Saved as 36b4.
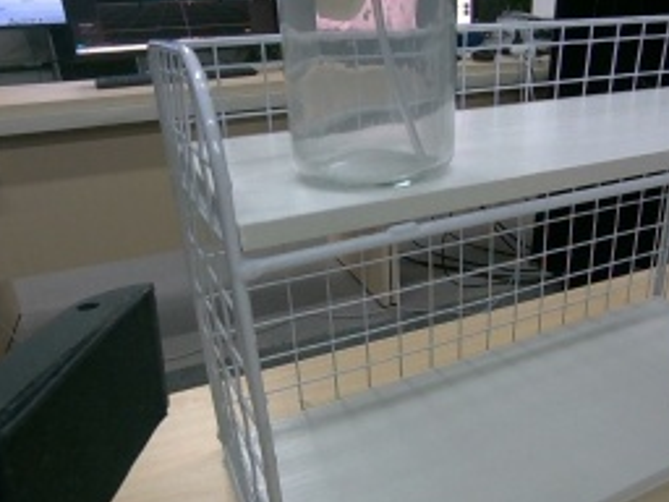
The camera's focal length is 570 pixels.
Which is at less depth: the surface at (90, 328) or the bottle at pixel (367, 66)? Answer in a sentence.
Between the surface at (90, 328) and the bottle at pixel (367, 66), the one that comes first in depth is the surface at (90, 328).
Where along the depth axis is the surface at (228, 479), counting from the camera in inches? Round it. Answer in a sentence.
The z-distance from the camera to the surface at (228, 479) is 14 inches.
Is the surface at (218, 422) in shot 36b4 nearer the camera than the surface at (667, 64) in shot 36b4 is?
Yes
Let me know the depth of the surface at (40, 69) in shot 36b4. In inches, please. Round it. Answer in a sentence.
The surface at (40, 69) in shot 36b4 sits 146 inches from the camera.
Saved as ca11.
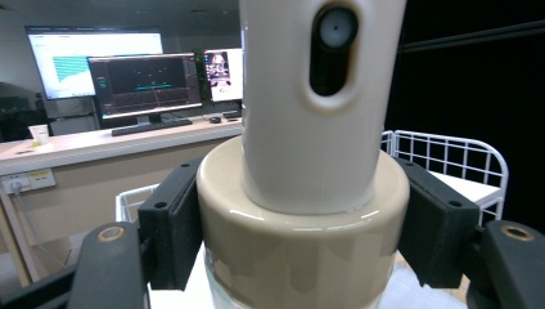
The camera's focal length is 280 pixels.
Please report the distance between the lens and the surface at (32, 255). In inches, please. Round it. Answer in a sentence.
Measured from the camera, the surface at (32, 255) is 49 inches away.
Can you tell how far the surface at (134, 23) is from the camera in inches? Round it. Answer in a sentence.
The camera depth at the surface at (134, 23) is 150 inches.
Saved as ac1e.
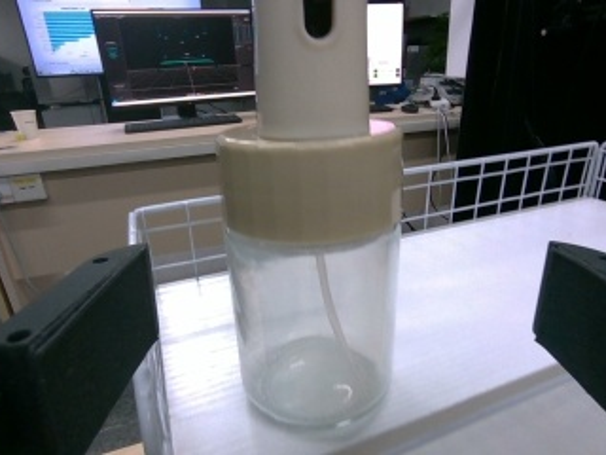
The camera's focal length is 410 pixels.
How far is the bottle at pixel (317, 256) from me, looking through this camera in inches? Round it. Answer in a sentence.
The range from the camera to the bottle at pixel (317, 256) is 5 inches.
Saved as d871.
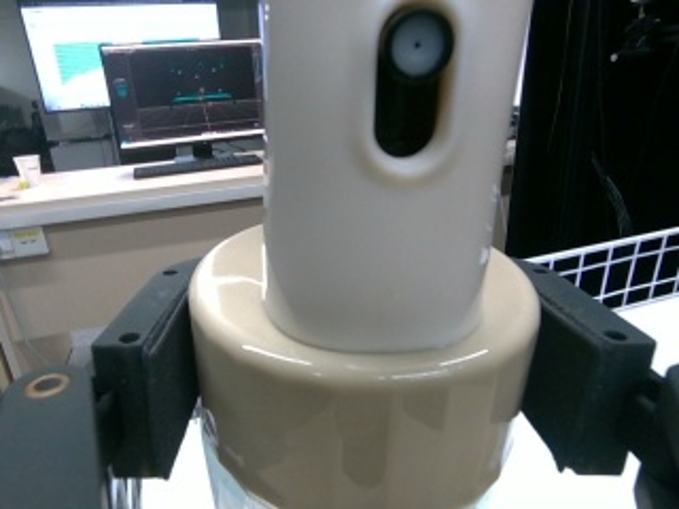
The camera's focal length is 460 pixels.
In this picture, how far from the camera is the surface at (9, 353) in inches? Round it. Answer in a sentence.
The depth of the surface at (9, 353) is 51 inches.
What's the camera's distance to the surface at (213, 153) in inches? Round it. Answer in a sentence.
The distance between the lens and the surface at (213, 153) is 67 inches.
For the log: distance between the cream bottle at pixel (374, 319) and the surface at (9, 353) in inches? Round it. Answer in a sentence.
The vector from the cream bottle at pixel (374, 319) to the surface at (9, 353) has a length of 63 inches.
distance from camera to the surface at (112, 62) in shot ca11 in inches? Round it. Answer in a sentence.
Along the camera's viewing axis, the surface at (112, 62) in shot ca11 is 59 inches out.
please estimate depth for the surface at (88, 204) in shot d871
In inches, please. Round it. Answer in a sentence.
The surface at (88, 204) in shot d871 lies at roughly 48 inches from the camera.
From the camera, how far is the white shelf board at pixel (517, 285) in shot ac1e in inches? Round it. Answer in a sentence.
The white shelf board at pixel (517, 285) in shot ac1e sits 9 inches from the camera.
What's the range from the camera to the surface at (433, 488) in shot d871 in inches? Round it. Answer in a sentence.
The camera depth at the surface at (433, 488) in shot d871 is 3 inches.
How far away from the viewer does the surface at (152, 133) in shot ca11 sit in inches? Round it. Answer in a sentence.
The surface at (152, 133) in shot ca11 is at a depth of 57 inches.
